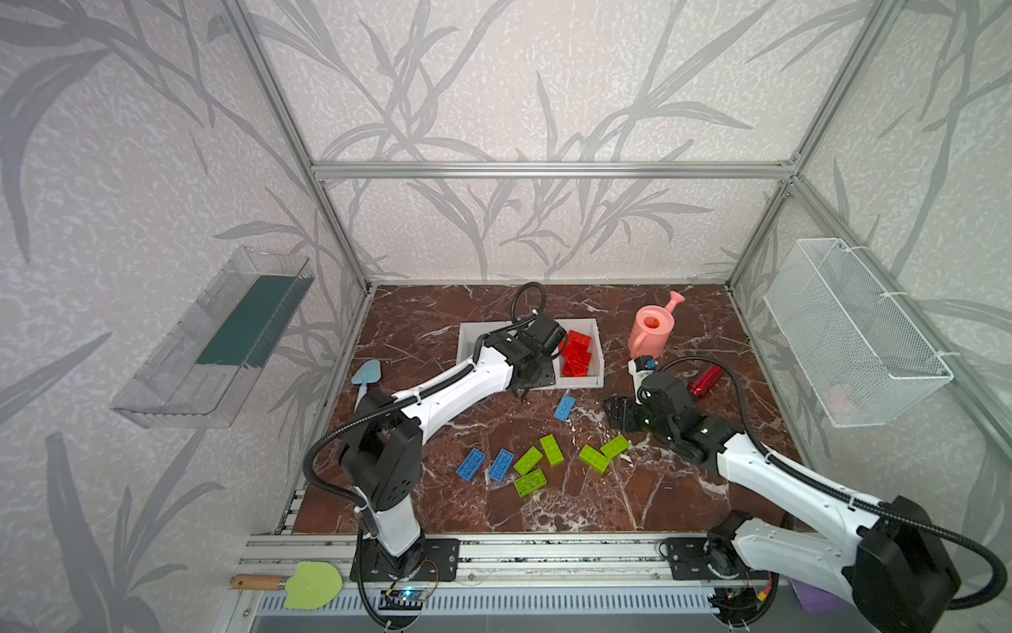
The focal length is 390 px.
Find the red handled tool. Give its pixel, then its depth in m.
(709, 377), 0.974 m
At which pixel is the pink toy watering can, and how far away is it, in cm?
(649, 335), 96.9 cm
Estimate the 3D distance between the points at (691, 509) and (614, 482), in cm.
16.2
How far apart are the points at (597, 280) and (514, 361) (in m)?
0.749
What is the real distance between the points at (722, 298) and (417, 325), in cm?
93.9
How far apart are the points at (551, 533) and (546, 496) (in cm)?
7.1
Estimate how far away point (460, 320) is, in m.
1.150
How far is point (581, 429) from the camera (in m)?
0.925
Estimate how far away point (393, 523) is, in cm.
56.5
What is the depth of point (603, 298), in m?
1.200
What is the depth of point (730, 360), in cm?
105.9
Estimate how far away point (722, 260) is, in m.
1.216
